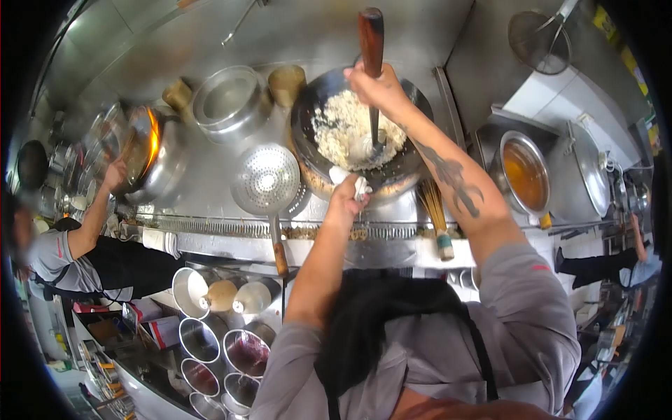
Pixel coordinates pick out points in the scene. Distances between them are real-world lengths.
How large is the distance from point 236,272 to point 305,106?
0.617 metres

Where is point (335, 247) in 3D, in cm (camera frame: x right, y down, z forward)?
(-0.2, 8.6, 43.4)

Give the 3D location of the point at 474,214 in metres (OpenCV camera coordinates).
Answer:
(0.219, 0.014, 0.294)

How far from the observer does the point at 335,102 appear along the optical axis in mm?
704

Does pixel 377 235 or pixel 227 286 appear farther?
pixel 377 235

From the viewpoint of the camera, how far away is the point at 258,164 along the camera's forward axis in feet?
2.471

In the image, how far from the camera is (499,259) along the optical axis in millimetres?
218

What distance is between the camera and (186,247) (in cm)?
68.1

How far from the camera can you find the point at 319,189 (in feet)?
2.352

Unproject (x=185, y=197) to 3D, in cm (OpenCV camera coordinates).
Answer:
(-68.0, -3.5, 79.9)

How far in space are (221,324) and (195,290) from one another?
0.544 ft

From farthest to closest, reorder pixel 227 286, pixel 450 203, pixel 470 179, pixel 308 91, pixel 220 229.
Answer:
pixel 220 229 > pixel 308 91 > pixel 227 286 > pixel 450 203 > pixel 470 179

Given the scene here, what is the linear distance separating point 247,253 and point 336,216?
41.5 cm

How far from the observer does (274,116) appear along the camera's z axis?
878 mm

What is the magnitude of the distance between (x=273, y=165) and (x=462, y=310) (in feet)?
2.347

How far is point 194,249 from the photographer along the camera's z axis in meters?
0.683

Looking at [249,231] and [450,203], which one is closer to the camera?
[450,203]

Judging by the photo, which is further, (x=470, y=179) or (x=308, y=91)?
(x=308, y=91)

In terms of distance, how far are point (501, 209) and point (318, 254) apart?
1.133 ft

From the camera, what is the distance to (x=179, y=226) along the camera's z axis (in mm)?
764

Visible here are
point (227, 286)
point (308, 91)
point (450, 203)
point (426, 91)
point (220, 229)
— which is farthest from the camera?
point (426, 91)

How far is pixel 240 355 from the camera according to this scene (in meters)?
0.562

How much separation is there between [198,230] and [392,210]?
2.768ft
